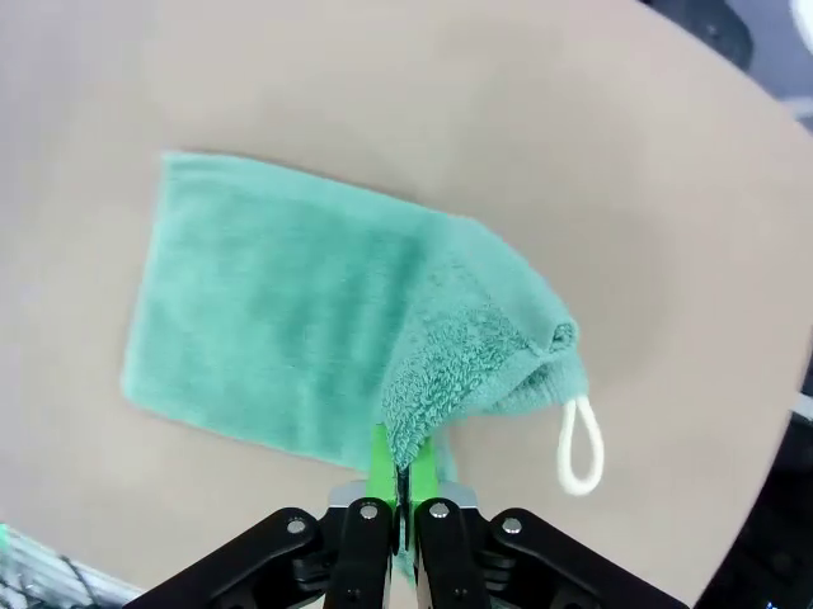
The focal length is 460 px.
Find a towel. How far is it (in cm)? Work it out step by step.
Location: (314, 310)
Edges: (338, 464), (403, 202)
Apparent size = sqrt((403 - 338)^2 + (464 - 202)^2) = 270 px
Physical size ≈ 18.0 cm
Distance from the camera = focal length * physical size / apparent size = 460 * 18.0 / 270 = 30.7 cm
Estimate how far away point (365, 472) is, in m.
0.306
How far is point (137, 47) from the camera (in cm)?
23.6
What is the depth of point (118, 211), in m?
0.256
